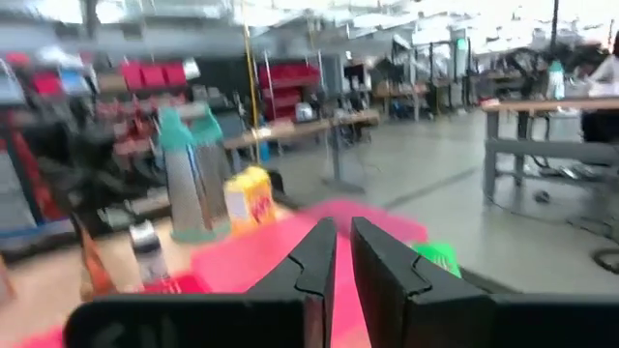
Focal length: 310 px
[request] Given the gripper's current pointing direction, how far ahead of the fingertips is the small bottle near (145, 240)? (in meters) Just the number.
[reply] 0.264
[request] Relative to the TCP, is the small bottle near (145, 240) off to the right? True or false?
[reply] false
